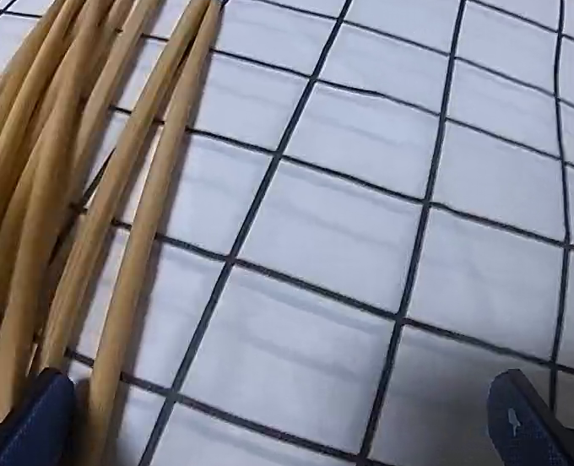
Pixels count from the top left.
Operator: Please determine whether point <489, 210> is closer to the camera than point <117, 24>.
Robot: Yes.
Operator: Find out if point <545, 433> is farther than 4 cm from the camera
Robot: Yes.
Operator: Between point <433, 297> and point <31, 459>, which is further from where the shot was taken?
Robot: Point <433, 297>.
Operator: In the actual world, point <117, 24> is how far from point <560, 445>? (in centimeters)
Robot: About 19.7 cm.
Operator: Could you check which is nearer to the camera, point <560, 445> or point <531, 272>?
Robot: Point <560, 445>.
